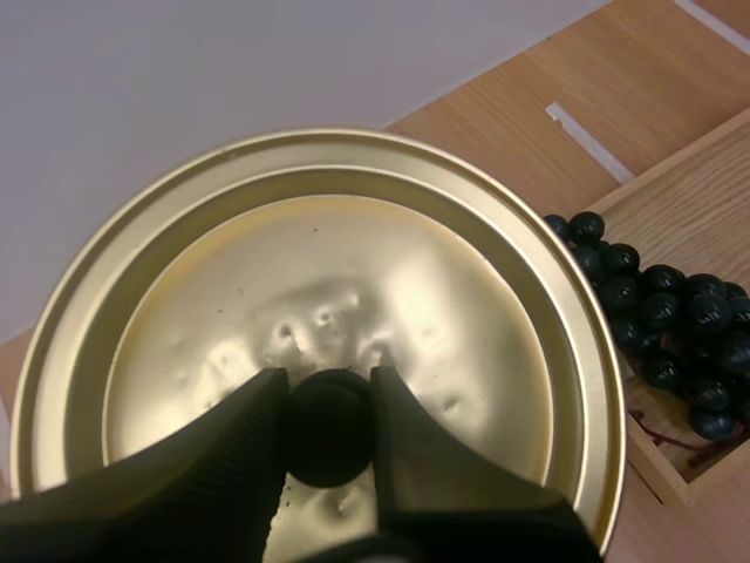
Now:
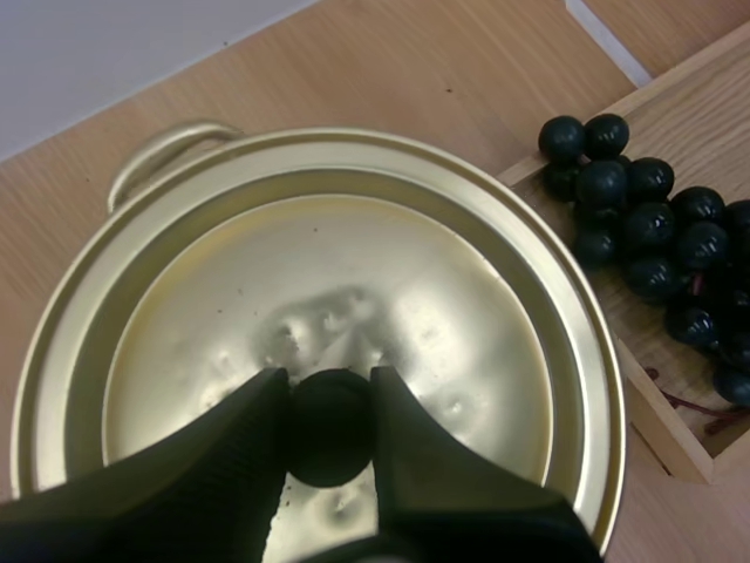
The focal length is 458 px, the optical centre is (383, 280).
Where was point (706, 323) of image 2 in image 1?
[671, 371]
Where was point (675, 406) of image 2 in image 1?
[658, 442]
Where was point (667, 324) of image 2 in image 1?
[644, 373]
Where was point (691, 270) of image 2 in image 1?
[656, 329]
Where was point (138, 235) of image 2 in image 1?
moved
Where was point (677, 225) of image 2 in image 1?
[639, 295]
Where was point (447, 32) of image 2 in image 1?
[468, 150]
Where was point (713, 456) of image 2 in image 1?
[688, 483]
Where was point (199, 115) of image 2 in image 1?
hidden
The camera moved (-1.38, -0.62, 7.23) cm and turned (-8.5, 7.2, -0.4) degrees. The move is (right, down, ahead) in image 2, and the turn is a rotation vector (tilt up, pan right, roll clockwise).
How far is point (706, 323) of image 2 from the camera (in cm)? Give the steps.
In image 1: (671, 371)
Lens distortion: small
With the camera's turn undone = (671, 371) rotated by (8.5, -7.2, 0.4) degrees = (592, 300)
Disparity in x = 592 − 706 = -114 px
Pixels from centre = 592 − 383 = 209 px
Depth = (focal length × move right − pixels from centre × move ahead) / disparity = (458 × (-1.38) − 209 × 7.23) / (-114) = (-632.04 − 1511.07) / (-114) = -2143.11 / (-114) = 18.8 cm
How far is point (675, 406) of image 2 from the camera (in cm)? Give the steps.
In image 1: (658, 442)
Lens distortion: small
With the camera's turn undone = (658, 442) rotated by (8.5, -7.2, 0.4) degrees = (575, 363)
Disparity in x = 575 − 675 = -100 px
Pixels from centre = 575 − 383 = 192 px
Depth = (focal length × move right − pixels from centre × move ahead) / disparity = (458 × (-1.38) − 192 × 7.23) / (-100) = (-632.04 − 1388.16) / (-100) = -2020.2 / (-100) = 20.2 cm
